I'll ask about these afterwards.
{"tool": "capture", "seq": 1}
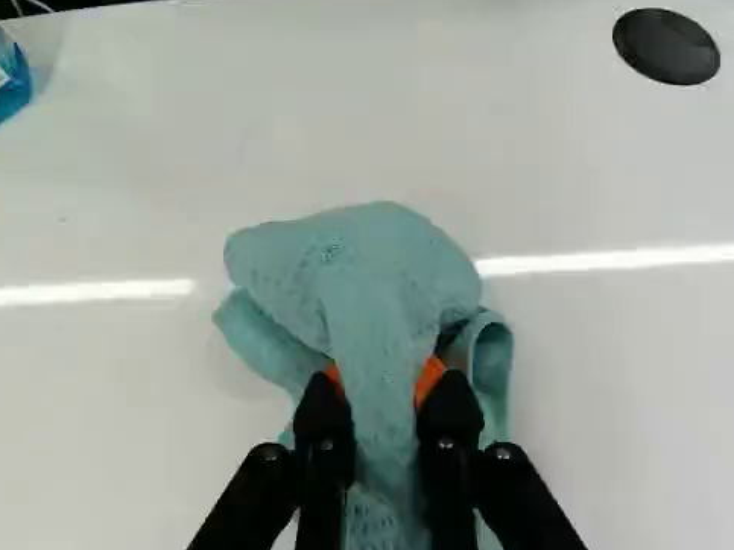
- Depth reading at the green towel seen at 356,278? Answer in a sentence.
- Its depth is about 125 mm.
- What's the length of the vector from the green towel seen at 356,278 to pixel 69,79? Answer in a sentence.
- It's about 338 mm.
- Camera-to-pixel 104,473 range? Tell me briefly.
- Estimated at 194 mm.
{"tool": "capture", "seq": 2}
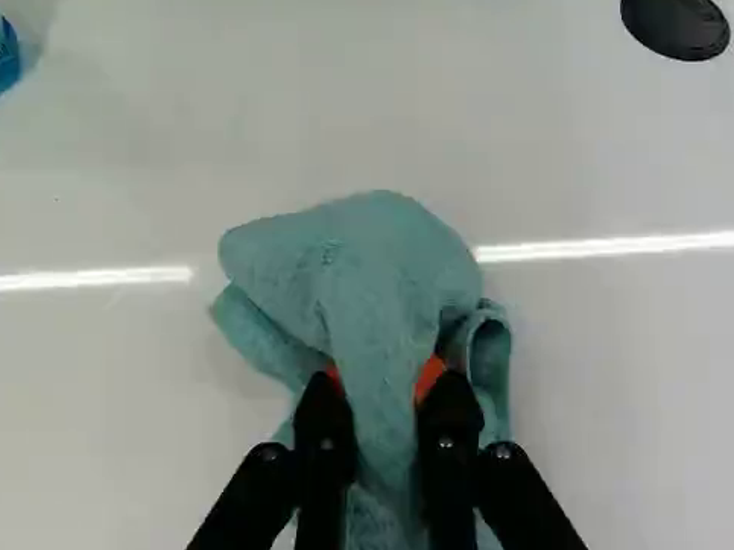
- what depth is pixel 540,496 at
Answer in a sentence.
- It's roughly 101 mm from the lens.
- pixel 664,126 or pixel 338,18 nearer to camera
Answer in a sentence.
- Pretty sure it's pixel 664,126.
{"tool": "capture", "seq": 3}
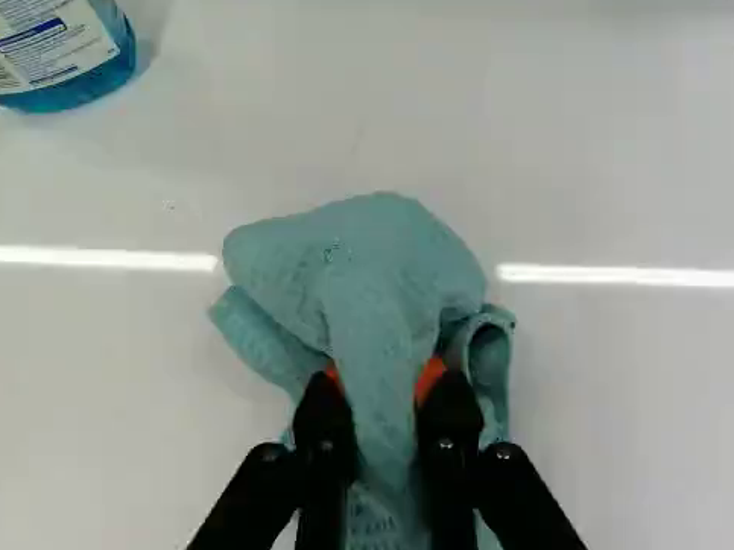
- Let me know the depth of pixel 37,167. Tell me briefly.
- Around 266 mm.
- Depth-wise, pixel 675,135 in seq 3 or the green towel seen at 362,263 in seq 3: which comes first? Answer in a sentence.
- The green towel seen at 362,263 in seq 3 is closer to the camera.
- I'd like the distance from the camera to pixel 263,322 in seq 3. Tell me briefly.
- Around 166 mm.
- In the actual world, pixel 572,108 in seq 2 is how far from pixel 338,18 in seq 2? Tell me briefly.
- Close to 192 mm.
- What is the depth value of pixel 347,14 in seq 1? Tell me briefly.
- About 323 mm from the camera.
